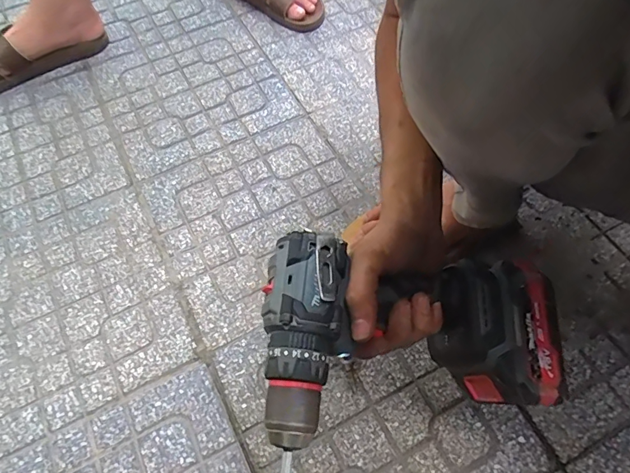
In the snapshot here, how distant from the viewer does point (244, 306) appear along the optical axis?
0.581 m

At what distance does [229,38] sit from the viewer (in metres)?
0.827

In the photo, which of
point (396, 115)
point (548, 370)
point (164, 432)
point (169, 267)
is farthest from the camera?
point (169, 267)

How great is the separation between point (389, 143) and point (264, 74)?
1.487ft

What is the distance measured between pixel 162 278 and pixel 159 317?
5.6 cm

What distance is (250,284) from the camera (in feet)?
1.953

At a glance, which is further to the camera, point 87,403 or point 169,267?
point 169,267

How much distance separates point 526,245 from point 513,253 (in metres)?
0.025

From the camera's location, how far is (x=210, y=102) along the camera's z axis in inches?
29.84

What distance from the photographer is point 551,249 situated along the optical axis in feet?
1.970

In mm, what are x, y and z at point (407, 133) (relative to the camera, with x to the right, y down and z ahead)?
(86, -96, 410)

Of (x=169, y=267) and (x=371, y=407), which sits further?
(x=169, y=267)

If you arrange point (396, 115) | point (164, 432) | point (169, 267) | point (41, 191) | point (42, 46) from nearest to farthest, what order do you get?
point (396, 115) → point (164, 432) → point (169, 267) → point (41, 191) → point (42, 46)

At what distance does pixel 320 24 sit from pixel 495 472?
781 mm

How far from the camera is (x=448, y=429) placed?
0.504 metres

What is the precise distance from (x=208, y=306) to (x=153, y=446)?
0.172 metres

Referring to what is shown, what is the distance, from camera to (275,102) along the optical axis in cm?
75.0

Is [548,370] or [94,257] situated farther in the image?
[94,257]

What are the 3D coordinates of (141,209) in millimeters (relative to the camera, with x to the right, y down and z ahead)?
(-257, -40, 654)

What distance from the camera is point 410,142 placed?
40.7 cm

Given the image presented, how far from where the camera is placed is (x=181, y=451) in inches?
19.59

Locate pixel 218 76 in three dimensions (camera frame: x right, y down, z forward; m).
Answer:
(-0.171, -0.285, 0.784)

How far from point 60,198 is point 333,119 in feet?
1.453
